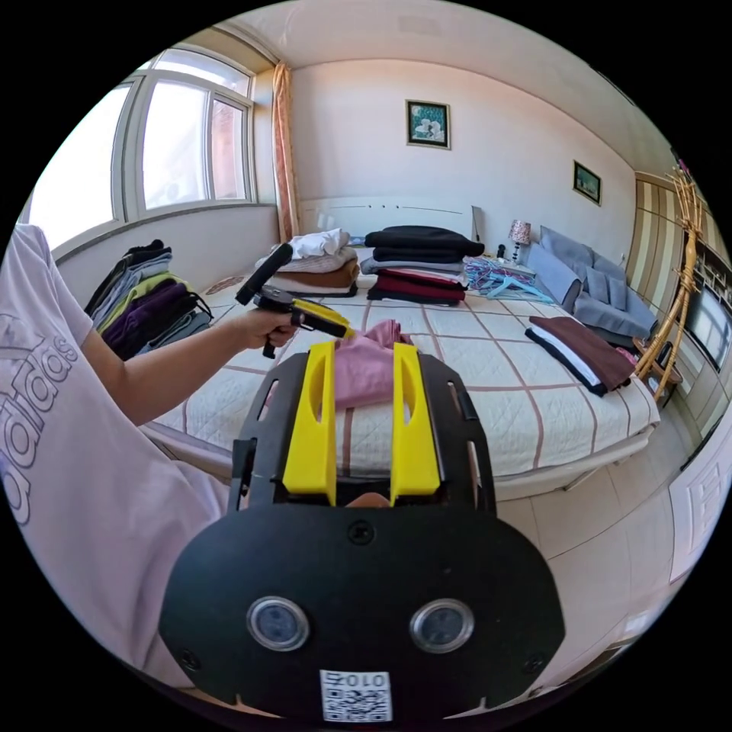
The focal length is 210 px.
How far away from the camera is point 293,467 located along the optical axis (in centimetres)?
6.4

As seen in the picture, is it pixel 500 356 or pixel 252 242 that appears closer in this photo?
pixel 500 356

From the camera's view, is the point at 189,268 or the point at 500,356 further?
the point at 189,268

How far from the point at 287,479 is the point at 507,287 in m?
1.298

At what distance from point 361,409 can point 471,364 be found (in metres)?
0.292

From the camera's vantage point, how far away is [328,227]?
6.983 ft

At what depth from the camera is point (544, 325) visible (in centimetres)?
52.8

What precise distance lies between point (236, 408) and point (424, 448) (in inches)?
17.38

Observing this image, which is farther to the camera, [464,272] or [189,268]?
[189,268]

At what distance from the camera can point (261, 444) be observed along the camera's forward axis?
0.230ft

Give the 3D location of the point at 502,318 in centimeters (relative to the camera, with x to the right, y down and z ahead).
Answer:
(51.7, -21.1, 69.6)

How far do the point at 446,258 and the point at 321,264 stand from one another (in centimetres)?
44.7

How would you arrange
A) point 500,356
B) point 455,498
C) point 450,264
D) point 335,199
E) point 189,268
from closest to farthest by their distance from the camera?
point 455,498
point 500,356
point 450,264
point 189,268
point 335,199

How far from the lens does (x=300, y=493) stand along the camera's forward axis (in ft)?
0.199

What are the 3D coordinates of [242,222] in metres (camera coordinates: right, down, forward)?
(-1.011, -1.255, 1.334)

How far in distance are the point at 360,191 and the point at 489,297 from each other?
2.019 metres

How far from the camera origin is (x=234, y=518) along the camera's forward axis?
45 millimetres

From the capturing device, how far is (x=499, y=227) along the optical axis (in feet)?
6.043

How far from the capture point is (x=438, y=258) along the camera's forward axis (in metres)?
0.634

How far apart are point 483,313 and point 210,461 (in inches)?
39.48

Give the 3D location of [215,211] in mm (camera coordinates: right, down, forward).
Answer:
(-1057, -1147, 1020)

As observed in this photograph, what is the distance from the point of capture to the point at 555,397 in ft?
1.290

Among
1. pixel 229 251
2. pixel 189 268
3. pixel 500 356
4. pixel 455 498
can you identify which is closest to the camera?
pixel 455 498
